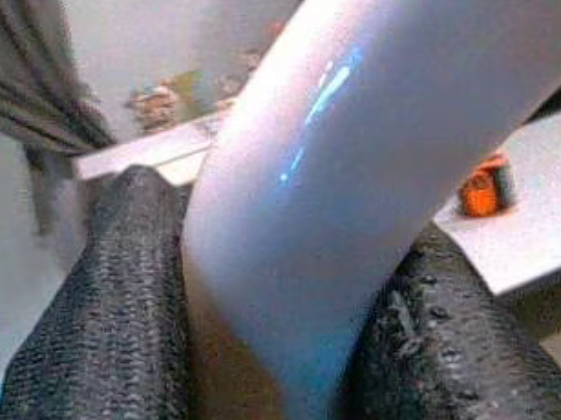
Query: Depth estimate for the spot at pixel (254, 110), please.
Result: Around 7.5 cm
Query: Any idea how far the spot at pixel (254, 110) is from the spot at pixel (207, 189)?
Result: Around 1.0 cm
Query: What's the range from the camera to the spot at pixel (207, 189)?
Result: Around 7.8 cm
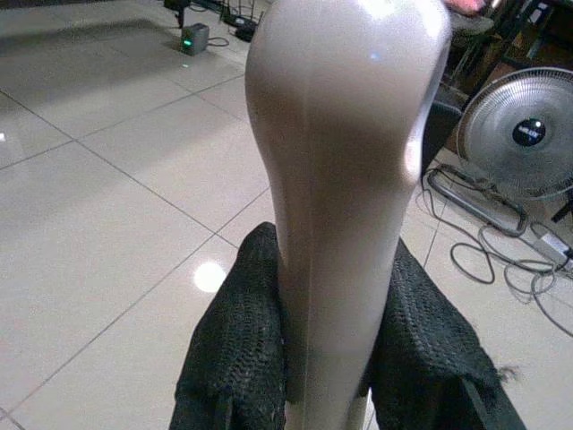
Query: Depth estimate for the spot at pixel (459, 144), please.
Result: Around 129.7 cm
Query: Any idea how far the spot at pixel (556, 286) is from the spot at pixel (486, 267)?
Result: Around 23.9 cm
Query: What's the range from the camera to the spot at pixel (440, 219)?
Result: Around 119.1 cm
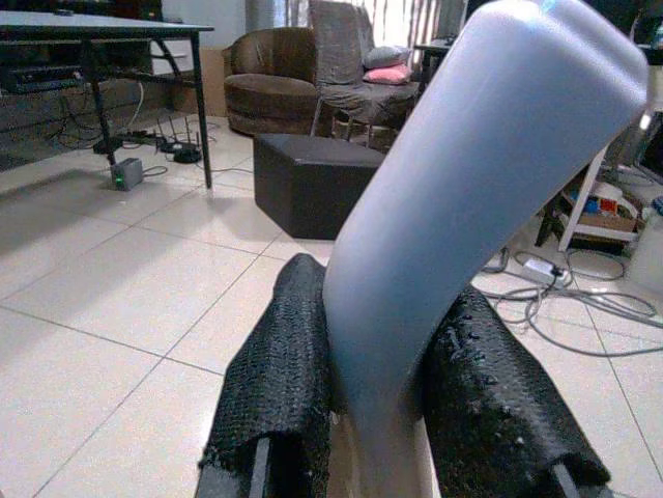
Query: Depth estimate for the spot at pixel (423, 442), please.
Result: Around 8.3 cm
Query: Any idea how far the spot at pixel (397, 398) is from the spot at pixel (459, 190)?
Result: Around 3.7 cm
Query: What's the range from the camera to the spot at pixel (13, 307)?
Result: Around 102.1 cm
